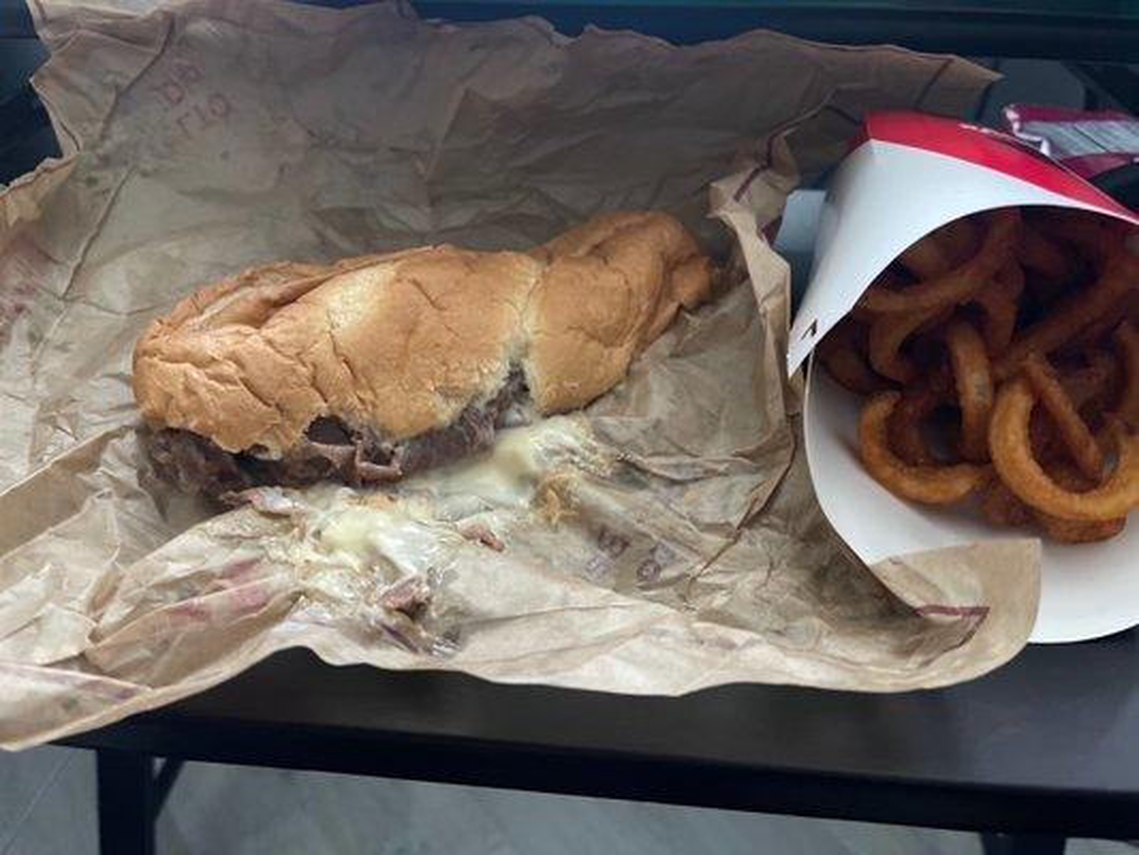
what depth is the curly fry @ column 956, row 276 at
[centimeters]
About 57.1 cm.
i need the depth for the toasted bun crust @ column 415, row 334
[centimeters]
About 59.4 cm.
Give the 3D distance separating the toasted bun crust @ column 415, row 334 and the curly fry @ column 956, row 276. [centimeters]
About 16.9 cm.
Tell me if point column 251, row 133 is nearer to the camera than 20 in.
No.
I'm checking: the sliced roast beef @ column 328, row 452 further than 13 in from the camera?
Yes.
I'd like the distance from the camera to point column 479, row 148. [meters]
About 0.652 m.
